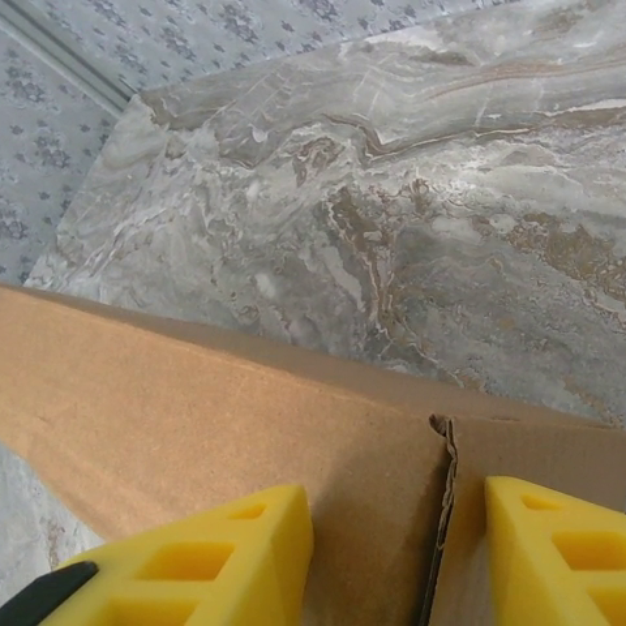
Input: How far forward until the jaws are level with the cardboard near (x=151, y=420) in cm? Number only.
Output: 5.1
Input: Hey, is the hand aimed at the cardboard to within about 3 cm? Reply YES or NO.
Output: NO.
